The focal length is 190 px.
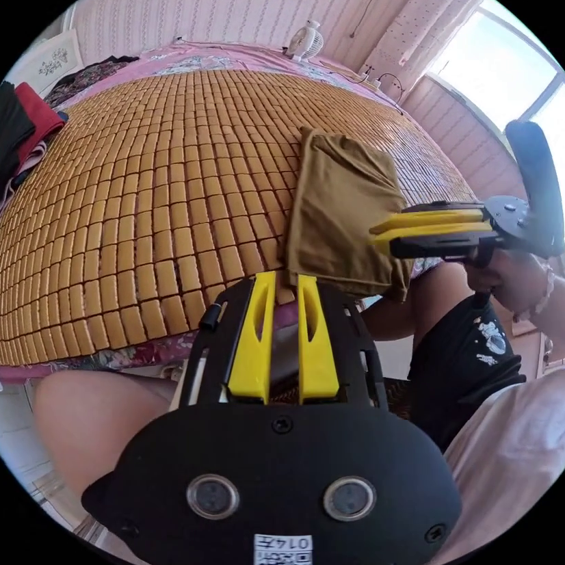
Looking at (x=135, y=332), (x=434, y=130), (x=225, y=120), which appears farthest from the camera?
(x=434, y=130)

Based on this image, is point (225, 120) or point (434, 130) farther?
point (434, 130)

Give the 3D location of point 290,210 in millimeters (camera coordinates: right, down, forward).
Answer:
(13, -129, 329)

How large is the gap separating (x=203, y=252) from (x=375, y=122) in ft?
3.158

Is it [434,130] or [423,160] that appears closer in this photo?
[423,160]

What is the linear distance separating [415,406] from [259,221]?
492mm

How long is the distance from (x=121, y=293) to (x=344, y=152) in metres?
0.551

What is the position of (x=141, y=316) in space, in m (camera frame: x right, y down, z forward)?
(-0.192, 0.048, 0.219)

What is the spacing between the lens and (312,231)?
322 millimetres

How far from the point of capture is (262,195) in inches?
12.80

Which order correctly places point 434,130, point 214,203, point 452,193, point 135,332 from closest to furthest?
point 135,332 < point 214,203 < point 452,193 < point 434,130

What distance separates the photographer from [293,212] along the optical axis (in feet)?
1.058

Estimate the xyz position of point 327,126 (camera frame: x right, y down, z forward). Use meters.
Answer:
(0.142, -0.497, 0.482)

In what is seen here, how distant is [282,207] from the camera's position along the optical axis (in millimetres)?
329

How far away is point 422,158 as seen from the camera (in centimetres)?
66.0

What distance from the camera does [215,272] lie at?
0.263 metres

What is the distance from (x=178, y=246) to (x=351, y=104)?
1.037 m

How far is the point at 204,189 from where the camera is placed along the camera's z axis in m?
0.300

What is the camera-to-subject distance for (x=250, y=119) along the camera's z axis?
1.346 ft

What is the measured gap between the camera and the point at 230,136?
1.179 ft

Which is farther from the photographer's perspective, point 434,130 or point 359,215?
point 434,130

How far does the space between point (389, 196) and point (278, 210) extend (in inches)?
11.99

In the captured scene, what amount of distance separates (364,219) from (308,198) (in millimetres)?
127
